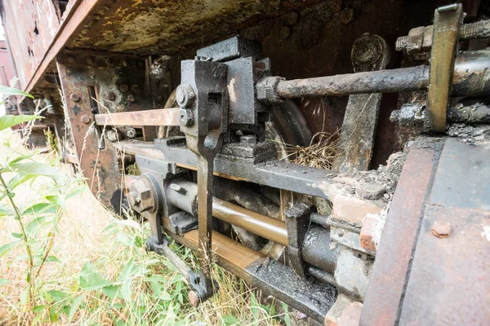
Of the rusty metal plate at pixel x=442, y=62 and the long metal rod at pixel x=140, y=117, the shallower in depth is the rusty metal plate.
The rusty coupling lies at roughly 1.75 m from the camera.
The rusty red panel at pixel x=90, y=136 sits 2.28 m from the camera.
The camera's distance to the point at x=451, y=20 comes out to 0.73 m.
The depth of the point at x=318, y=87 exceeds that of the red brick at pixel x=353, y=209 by 0.21 m.
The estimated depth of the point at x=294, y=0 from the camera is 1.47 m.
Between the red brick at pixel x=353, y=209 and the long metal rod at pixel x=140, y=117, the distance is 1.24 m.
